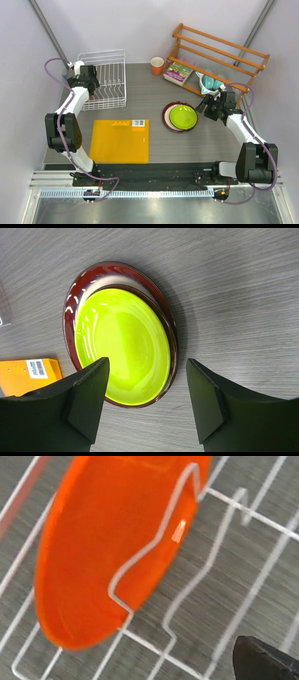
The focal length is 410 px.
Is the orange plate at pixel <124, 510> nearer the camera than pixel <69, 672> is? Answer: Yep.
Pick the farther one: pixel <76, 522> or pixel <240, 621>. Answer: pixel <240, 621>
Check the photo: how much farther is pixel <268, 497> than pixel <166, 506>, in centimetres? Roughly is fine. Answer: 6
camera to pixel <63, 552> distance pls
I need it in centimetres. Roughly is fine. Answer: 18
